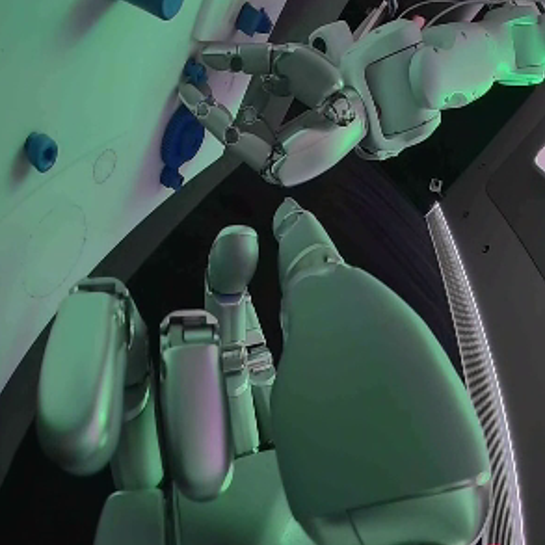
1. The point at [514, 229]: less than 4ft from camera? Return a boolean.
false
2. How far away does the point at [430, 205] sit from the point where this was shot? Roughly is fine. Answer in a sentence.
The camera sees the point at [430, 205] at a depth of 9ft.
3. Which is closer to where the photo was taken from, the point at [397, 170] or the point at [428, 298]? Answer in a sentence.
Of the point at [428, 298] and the point at [397, 170], the one nearer the lens is the point at [428, 298].
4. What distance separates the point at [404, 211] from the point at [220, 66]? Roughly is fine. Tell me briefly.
The point at [404, 211] and the point at [220, 66] are 8ft apart.
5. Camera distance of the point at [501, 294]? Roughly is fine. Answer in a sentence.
From the viewpoint of this photo, the point at [501, 294] is 5ft away.
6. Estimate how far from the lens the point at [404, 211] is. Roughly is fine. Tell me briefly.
The camera is separated from the point at [404, 211] by 8ft.
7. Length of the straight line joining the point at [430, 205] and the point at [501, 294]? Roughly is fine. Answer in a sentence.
The direct distance between the point at [430, 205] and the point at [501, 294] works out to 5ft.
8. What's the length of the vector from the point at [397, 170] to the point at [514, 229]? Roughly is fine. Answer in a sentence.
Taking depth into account, the point at [397, 170] and the point at [514, 229] are 5ft apart.
